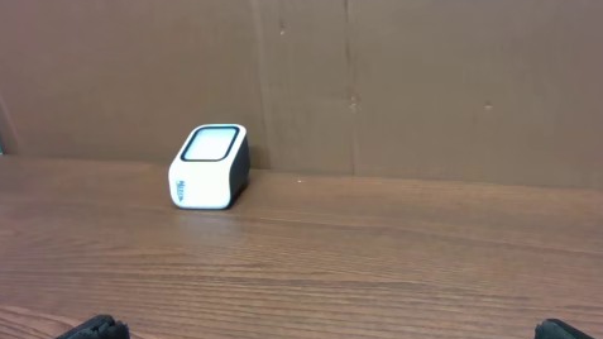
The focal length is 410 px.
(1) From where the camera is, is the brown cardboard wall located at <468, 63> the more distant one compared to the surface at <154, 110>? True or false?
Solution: false
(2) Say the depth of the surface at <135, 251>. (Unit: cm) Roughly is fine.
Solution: 50
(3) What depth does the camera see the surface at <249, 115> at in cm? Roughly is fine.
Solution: 69
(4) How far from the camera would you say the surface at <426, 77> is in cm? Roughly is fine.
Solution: 56
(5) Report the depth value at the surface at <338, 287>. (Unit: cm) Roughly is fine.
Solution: 40
